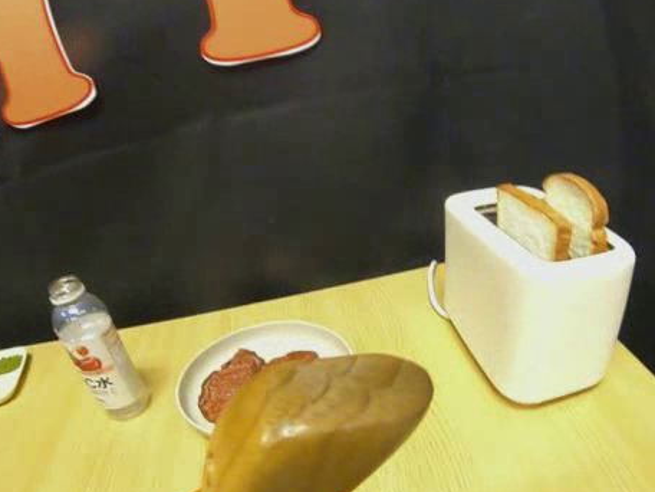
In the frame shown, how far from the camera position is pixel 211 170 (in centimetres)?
60.5

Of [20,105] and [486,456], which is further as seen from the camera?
[20,105]

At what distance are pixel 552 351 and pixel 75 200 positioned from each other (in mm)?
626

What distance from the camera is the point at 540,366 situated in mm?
347

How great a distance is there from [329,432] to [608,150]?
30.91 inches

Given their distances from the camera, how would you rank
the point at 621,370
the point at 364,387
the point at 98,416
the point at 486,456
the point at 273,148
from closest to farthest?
the point at 364,387, the point at 486,456, the point at 621,370, the point at 98,416, the point at 273,148

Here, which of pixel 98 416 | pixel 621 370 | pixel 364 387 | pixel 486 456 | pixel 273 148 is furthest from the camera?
pixel 273 148

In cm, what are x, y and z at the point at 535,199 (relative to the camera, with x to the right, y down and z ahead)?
(18.3, -4.8, 37.4)

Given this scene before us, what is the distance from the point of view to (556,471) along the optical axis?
0.30 m

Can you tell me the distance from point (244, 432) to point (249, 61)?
573 millimetres

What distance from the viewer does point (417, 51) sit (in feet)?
1.88

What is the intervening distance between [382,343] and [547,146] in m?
0.43

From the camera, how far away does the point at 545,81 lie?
0.61m

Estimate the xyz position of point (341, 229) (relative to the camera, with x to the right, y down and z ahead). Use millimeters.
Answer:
(20, -27, 664)

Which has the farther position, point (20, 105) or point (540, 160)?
point (540, 160)

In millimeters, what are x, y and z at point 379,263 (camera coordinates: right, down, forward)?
(80, 30, 695)

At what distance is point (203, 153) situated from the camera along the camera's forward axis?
59.3 cm

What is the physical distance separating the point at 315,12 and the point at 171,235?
407mm

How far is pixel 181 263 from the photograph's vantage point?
655 mm

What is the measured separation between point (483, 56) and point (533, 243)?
37.6cm

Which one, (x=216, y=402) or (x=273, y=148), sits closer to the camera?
(x=216, y=402)

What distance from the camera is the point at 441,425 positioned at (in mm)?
382

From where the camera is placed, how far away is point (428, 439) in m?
0.37
